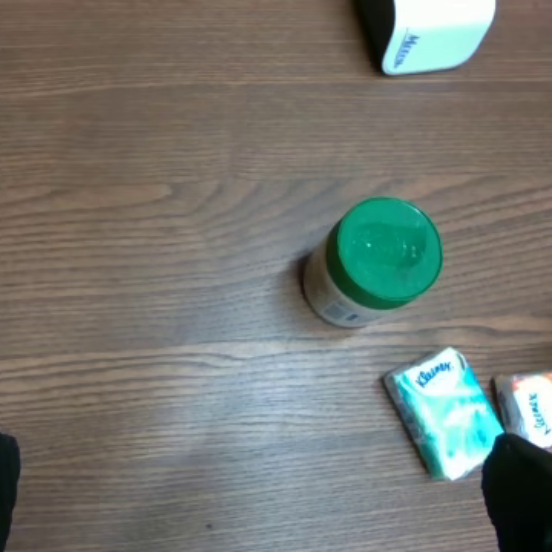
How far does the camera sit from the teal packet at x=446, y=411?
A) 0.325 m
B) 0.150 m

A

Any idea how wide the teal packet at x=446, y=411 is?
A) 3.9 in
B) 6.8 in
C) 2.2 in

C

